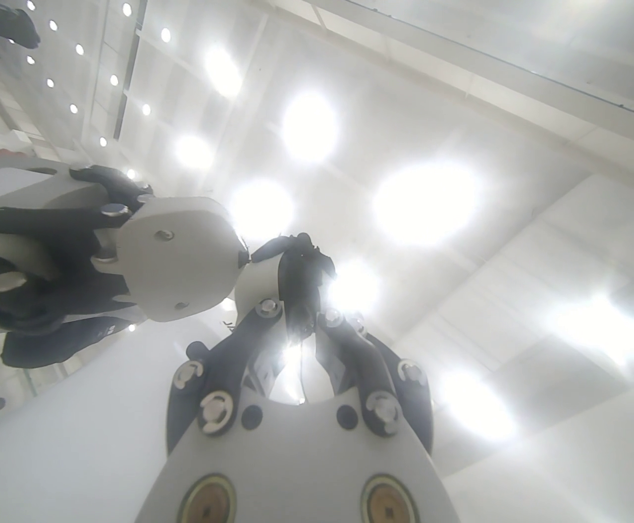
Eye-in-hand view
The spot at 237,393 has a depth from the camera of 0.2ft.
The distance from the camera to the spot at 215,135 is 17.6ft.
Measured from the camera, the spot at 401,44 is 12.8ft away.
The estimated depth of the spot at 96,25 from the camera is 16.4ft.
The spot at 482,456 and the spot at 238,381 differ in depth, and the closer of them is the spot at 238,381.
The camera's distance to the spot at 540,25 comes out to 9.6ft.
